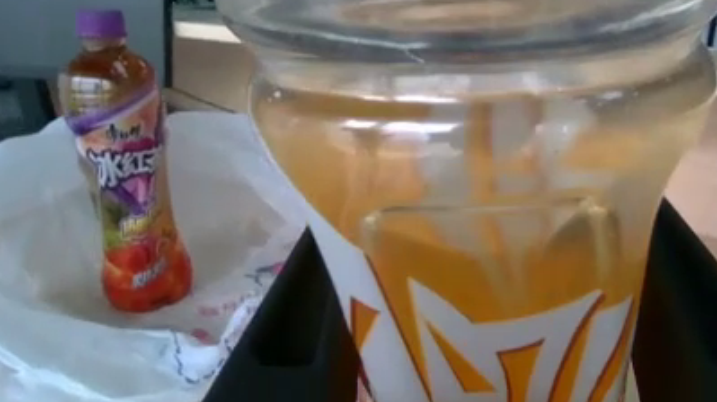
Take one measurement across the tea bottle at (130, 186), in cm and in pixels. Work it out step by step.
Actual size: about 21.5 cm
Endpoints: (90, 11), (159, 308)
Apparent size = sqrt((159 - 90)^2 + (308 - 11)^2) = 305 px
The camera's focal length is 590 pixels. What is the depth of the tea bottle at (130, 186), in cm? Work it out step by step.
Depth = focal length * actual size / apparent size = 590 * 21.5 / 305 = 41.6 cm
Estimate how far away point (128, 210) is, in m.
0.417
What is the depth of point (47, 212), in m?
0.446
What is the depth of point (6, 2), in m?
0.798
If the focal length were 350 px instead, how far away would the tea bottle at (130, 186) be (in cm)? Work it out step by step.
Depth = focal length * actual size / apparent size = 350 * 21.5 / 305 = 24.7 cm
